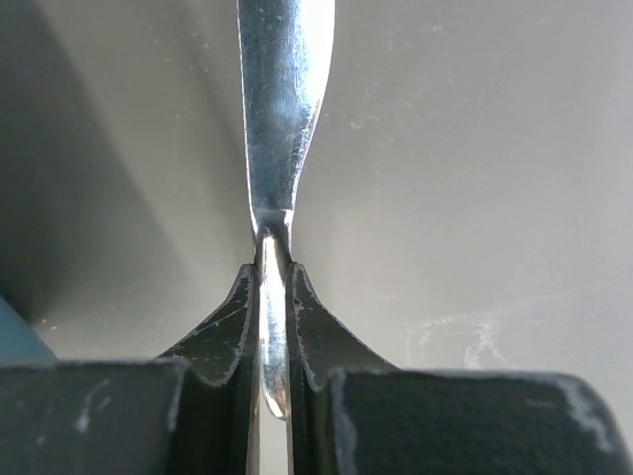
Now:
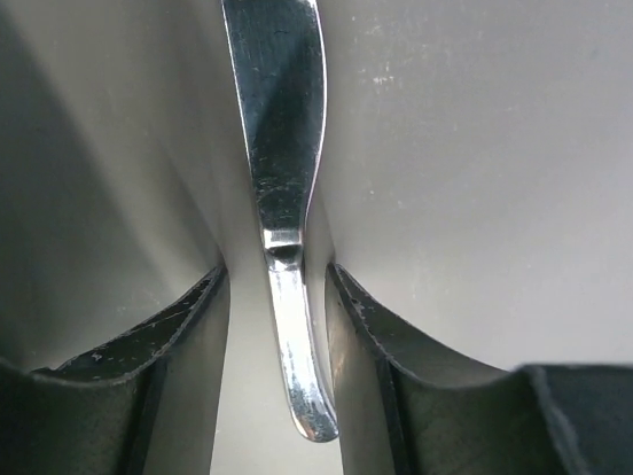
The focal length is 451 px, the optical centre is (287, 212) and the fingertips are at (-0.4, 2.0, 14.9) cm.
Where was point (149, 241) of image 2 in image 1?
[140, 178]
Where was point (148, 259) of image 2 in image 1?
[140, 197]
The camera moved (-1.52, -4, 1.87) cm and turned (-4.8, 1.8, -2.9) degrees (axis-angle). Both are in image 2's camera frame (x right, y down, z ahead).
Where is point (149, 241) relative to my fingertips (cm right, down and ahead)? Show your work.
In image 1: (140, 178)
Lens distortion: small
Corrected for the turn = (140, 178) rotated by (4.8, -1.8, 2.9) degrees = (125, 131)
Disparity in y = 131 - 241 = -110 px
Pixels from centre = 131 - 212 = -81 px
Depth = (focal length × move down - pixels from centre × move ahead) / disparity = (451 × (-4) - (-81) × 1.87) / (-110) = (-1804 - (-151.47)) / (-110) = -1652.53 / (-110) = 15.0 cm
Right of the camera = (x - centre x) × depth / focal length = (149 - 287) × 15.0 / 451 = -4.6 cm
Down from the camera = (y - centre y) × depth / focal length = (241 - 212) × 15.0 / 451 = 1.0 cm
From the fingertips = (right, down, depth) - fingertips = (-4.6, 1.0, 15.0) - (-0.4, 2.0, 14.9) = (-4.2, -1.0, 0.1) cm
Is that point where the fingertips would close? maybe
